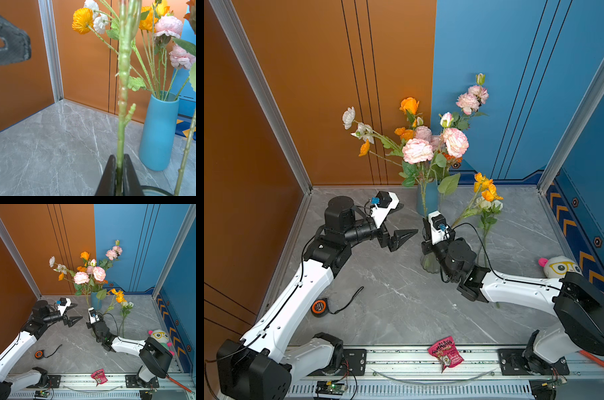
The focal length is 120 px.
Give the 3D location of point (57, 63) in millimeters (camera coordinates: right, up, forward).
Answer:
(-223, 185, 733)

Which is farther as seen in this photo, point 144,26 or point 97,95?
point 97,95

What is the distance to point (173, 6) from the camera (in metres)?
0.355

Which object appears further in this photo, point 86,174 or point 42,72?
point 42,72

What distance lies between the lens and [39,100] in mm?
742

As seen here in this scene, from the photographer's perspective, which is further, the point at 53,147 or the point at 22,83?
the point at 22,83

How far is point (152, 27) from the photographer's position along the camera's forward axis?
0.854 ft

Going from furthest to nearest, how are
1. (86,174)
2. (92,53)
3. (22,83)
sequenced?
1. (22,83)
2. (92,53)
3. (86,174)

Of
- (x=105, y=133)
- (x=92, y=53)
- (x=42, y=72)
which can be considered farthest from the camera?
(x=42, y=72)

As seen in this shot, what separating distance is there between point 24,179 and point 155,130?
373 millimetres

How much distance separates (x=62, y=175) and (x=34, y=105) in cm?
45.0

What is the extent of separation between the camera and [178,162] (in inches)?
14.67

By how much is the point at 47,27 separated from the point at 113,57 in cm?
37.4

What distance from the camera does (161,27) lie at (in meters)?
0.262

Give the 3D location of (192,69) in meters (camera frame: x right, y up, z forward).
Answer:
(0.100, 0.028, 0.113)

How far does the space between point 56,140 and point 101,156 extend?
0.183m

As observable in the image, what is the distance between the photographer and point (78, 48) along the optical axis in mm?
629

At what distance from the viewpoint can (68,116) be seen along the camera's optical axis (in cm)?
62.6

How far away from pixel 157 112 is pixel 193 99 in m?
0.253

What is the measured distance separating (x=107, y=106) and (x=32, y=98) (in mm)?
389

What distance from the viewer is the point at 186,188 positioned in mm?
310

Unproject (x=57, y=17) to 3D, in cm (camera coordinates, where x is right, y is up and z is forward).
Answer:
(-19.5, 37.5, 63.0)

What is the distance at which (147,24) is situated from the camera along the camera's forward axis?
10.22 inches
